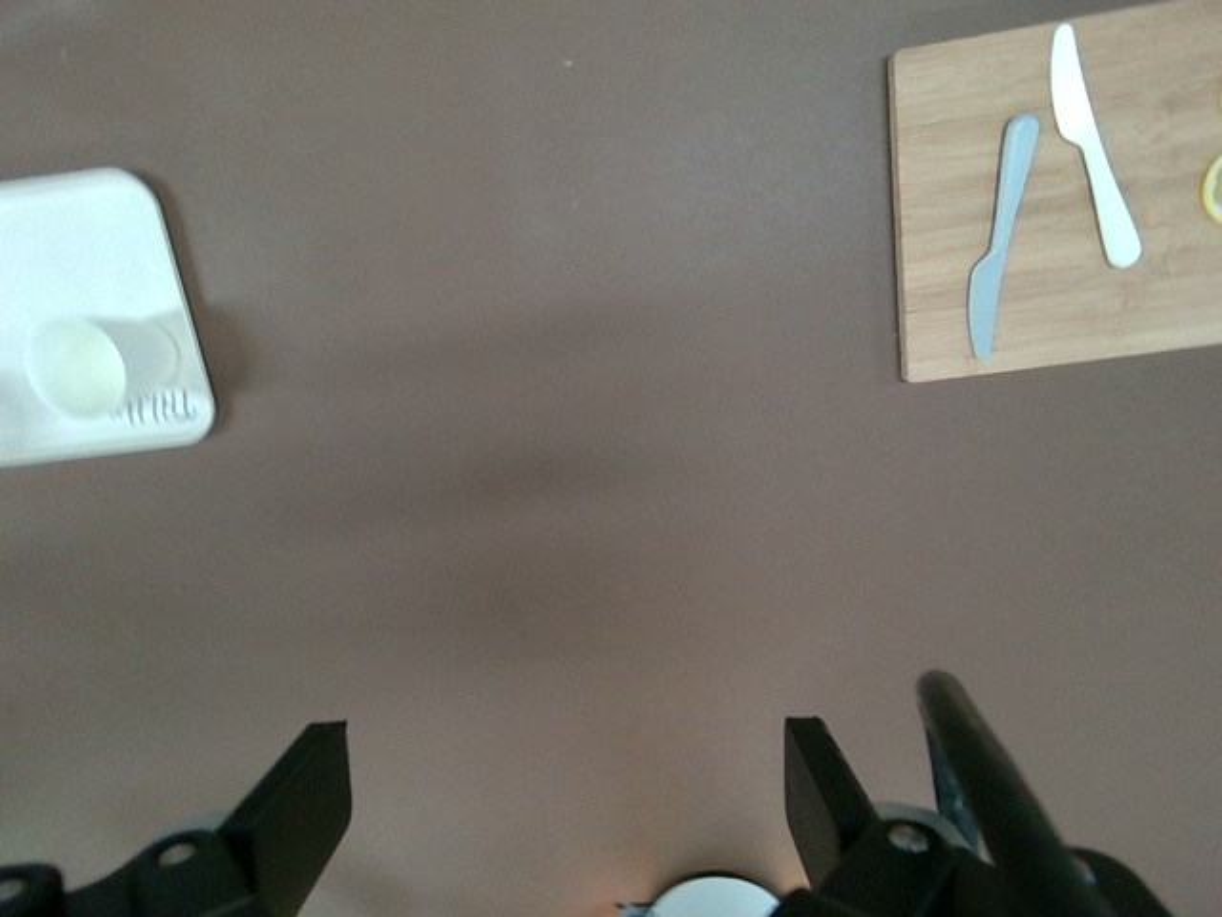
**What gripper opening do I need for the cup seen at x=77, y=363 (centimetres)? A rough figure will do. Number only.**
7

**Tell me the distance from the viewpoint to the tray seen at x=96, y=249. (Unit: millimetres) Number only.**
593

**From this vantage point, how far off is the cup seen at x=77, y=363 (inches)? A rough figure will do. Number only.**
21

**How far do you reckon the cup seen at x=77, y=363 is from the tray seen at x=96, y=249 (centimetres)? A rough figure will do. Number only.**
12

